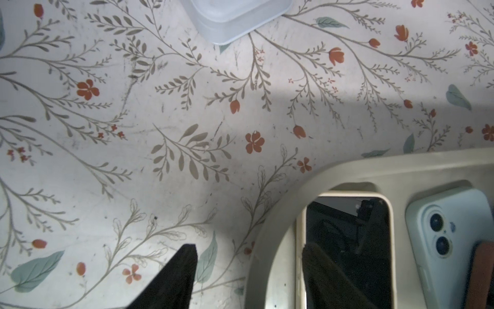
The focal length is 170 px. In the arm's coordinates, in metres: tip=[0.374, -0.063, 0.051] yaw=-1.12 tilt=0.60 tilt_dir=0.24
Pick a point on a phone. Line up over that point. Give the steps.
Phone: at (450, 221)
Where the gripper would land: (246, 252)
Offset right in the image ~ 0.176 m
Offset up in the image ~ 0.004 m
Image right, in the arm's axes = (cos(yaw), sin(yaw)) = (cos(-1.12), sin(-1.12)) = (0.436, -0.900)
Image up, in the arm's axes = (-sin(yaw), cos(yaw)) = (0.900, 0.436)
Move = offset right * image right + offset up * image up = 0.176 * (0.436, -0.900) + 0.004 * (0.900, 0.436) = (0.080, -0.157) m
Goal = tip + move = (0.374, -0.063) + (0.080, -0.157) = (0.454, -0.220) m
Length of the move = sqrt(0.080**2 + (-0.157)**2) = 0.176 m
Already lined up (within 0.02 m)? 0.176 >= 0.02, so no
